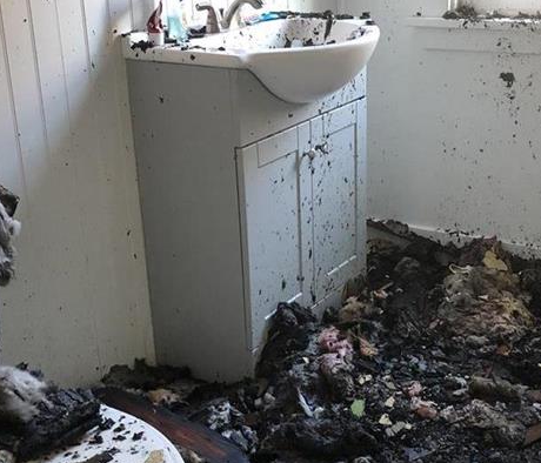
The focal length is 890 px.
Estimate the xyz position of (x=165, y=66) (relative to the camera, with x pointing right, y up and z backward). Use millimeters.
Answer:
(-275, 433, -2365)

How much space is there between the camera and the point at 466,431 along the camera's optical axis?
7.56ft

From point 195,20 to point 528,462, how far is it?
154 centimetres

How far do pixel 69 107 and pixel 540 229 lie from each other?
177 cm

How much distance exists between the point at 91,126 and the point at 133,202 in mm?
271

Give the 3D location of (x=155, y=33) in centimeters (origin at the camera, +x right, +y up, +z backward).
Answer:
(-30, 52, -239)

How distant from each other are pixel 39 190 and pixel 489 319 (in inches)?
58.1

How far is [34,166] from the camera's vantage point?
2.18 m

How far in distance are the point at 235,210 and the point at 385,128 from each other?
1.18m

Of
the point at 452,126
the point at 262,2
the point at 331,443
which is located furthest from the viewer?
the point at 452,126

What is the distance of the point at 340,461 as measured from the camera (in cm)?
221

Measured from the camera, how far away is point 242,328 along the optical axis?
2.51 m

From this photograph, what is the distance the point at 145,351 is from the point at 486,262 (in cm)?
129

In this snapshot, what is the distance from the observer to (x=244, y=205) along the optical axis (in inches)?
94.3

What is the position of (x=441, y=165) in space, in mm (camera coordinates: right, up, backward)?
(642, 249, -3312)

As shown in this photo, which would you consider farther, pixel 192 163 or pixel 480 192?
pixel 480 192

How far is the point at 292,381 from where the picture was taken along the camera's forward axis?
2.45 metres

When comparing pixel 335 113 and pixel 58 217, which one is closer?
pixel 58 217

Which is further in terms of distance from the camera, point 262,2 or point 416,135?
point 416,135

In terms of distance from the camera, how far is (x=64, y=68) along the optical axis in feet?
7.26

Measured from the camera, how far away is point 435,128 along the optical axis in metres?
3.28

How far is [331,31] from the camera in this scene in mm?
2711

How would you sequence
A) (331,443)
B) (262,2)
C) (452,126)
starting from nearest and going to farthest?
(331,443) → (262,2) → (452,126)
